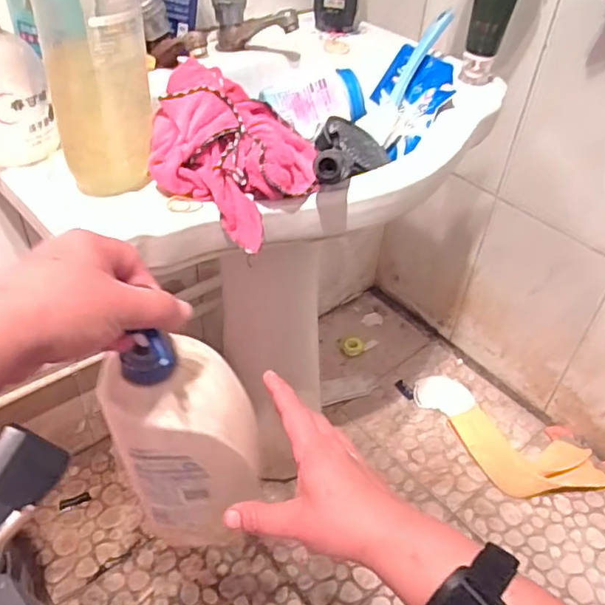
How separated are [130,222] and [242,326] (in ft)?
1.380

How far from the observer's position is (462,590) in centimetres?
31.2

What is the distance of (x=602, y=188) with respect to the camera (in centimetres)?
93.9

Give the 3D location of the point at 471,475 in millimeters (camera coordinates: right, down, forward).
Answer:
(331, 338, 1142)

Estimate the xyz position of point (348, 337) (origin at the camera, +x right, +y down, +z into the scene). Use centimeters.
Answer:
(10.6, 8.0, 135.4)

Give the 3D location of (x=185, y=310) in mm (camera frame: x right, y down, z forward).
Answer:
(-67, 5, 336)

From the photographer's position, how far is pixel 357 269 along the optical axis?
1430 millimetres

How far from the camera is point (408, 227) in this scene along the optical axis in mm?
1338

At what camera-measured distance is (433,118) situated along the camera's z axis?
2.205 feet

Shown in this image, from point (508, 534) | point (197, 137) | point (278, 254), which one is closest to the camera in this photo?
point (197, 137)

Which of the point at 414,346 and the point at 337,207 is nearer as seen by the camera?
the point at 337,207

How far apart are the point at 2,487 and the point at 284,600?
2.673ft

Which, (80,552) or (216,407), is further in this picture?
(80,552)

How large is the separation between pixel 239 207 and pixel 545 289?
804 millimetres

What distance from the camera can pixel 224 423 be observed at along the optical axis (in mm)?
399

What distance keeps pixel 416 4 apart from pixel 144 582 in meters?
1.083

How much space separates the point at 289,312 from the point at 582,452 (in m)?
0.738

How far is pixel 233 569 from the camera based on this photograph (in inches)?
38.04

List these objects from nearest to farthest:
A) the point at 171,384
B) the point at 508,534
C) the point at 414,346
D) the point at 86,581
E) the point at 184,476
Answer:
the point at 171,384 → the point at 184,476 → the point at 86,581 → the point at 508,534 → the point at 414,346

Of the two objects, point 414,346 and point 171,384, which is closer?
point 171,384

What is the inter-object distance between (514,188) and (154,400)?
2.894 feet

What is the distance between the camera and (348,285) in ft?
4.749

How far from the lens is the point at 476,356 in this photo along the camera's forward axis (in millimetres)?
1332
